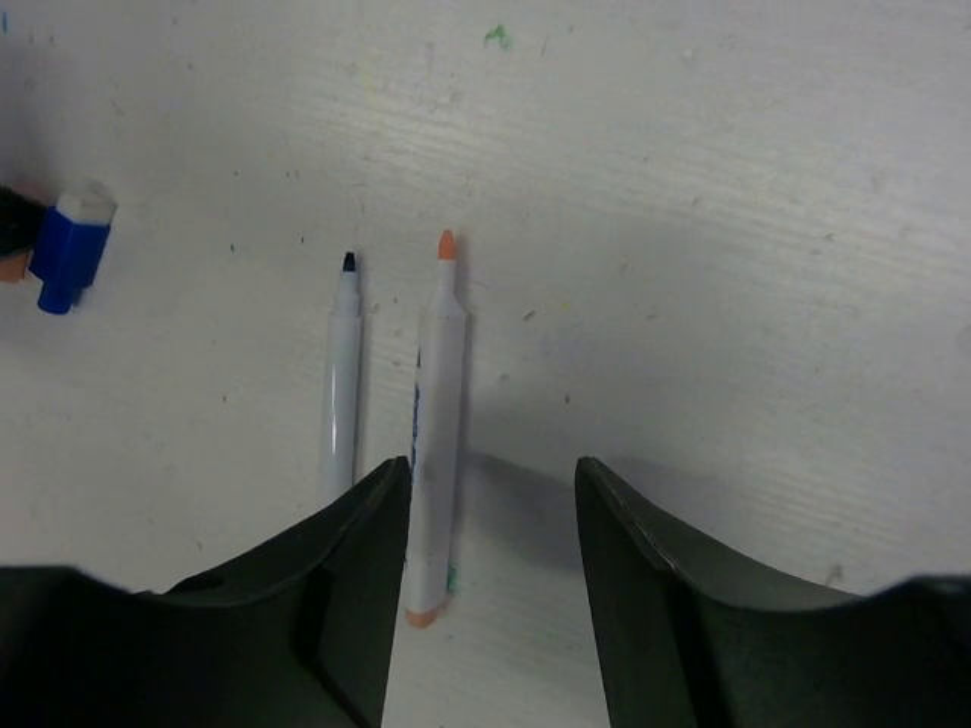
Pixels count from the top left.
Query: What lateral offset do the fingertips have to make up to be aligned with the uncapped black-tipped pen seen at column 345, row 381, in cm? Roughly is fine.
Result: Left: 4 cm.
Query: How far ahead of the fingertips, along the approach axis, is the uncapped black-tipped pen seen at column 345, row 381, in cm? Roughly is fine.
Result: 3 cm.
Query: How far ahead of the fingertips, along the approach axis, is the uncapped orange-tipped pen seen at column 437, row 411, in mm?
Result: 16 mm.
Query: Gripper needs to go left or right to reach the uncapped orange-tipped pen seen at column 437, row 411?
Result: Left.
